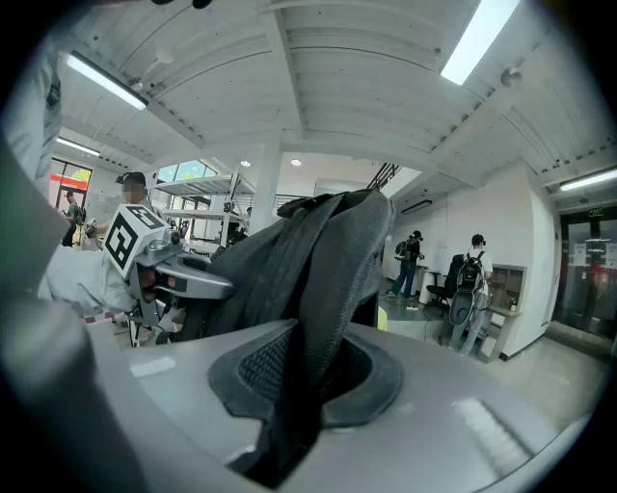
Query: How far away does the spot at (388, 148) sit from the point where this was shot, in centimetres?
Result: 175.4 centimetres
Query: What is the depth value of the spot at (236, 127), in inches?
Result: 72.7 inches
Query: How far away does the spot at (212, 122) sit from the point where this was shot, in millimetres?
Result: 1664 millimetres
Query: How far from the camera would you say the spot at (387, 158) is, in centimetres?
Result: 186.7 centimetres
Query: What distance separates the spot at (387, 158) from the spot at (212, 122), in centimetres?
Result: 282.0 centimetres
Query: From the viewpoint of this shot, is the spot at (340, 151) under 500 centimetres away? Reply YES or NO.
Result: YES
